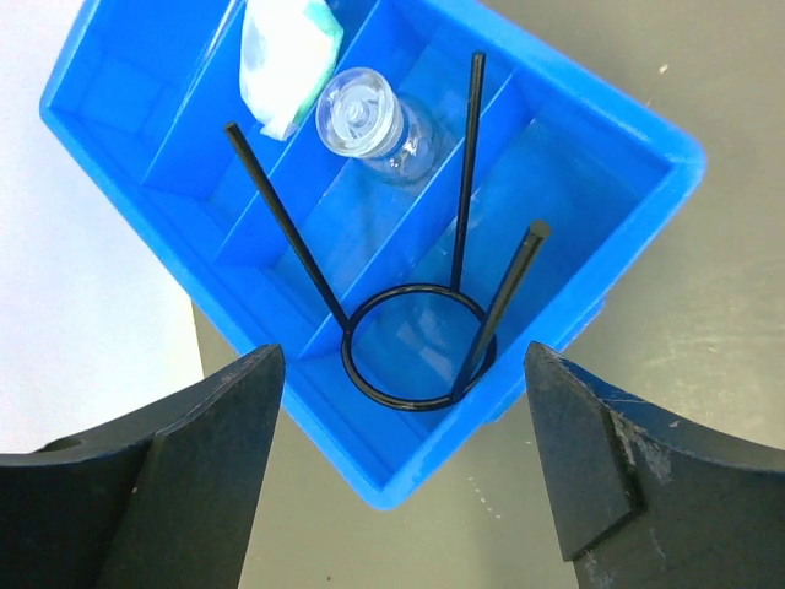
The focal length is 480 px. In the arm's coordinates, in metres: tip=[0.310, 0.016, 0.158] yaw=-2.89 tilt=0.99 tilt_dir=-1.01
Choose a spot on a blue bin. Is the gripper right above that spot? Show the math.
Blue bin: pixel (140, 101)
Going straight down, the gripper lands at: (502, 339)
Gap right in the image ≈ -0.262 m
Gap up in the image ≈ 0.176 m
Image right, in the arm's axes = (cos(yaw), sin(yaw)) = (cos(-2.89), sin(-2.89)) = (-0.969, -0.249)
Image up, in the arm's axes = (-sin(yaw), cos(yaw)) = (0.249, -0.969)
Move = gap right × image right + gap up × image up = -0.262 × (-0.969, -0.249) + 0.176 × (0.249, -0.969) = (0.298, -0.105) m
Goal = tip + move = (0.310, 0.016) + (0.298, -0.105) = (0.608, -0.089) m
Distance to move = √(0.298² + (-0.105)²) = 0.316 m
Lined up (within 0.02 m)? 0.316 ≥ 0.02, so no
